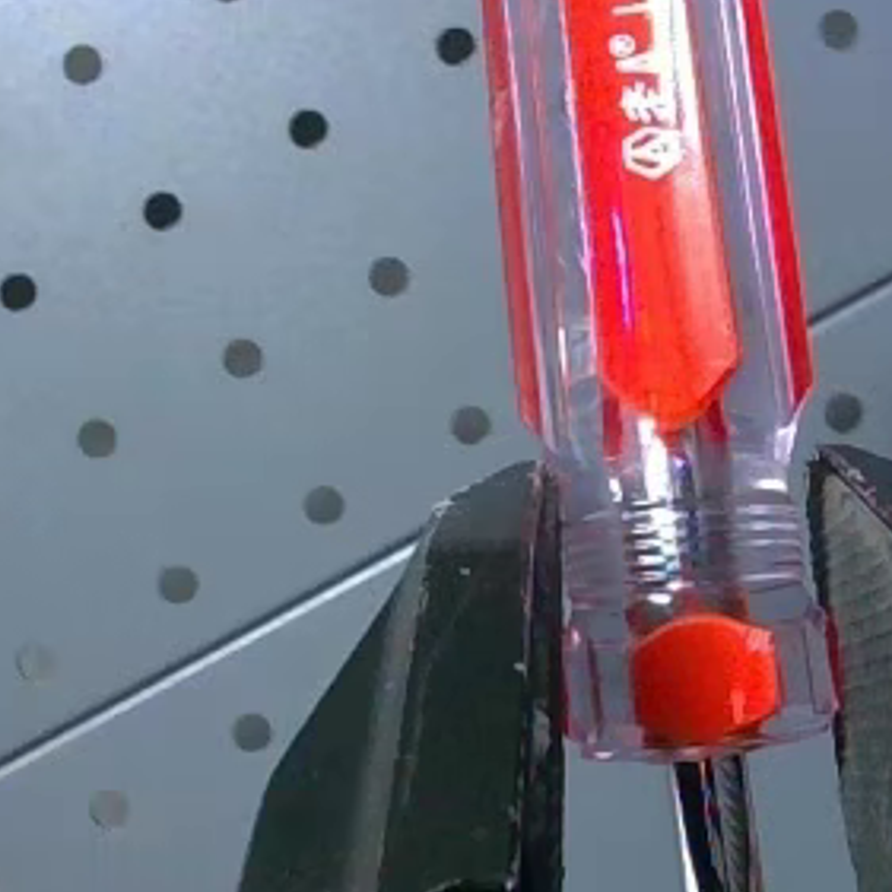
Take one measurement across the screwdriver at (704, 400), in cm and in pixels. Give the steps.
True size ≈ 2.3 cm
Edge pixels: (531, 422), (805, 388)
Size in the image = √((805 - 531)² + (422 - 388)²) = 276 px
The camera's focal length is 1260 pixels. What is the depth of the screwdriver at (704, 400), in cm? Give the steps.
Depth = focal length · true size / size in the image = 1260 · 2.3 / 276 = 10.5 cm
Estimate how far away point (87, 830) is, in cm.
22.2
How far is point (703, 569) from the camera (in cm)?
9.4
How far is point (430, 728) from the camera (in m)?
0.068
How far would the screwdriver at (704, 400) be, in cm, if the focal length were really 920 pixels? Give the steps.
Depth = focal length · true size / size in the image = 920 · 2.3 / 276 = 7.7 cm
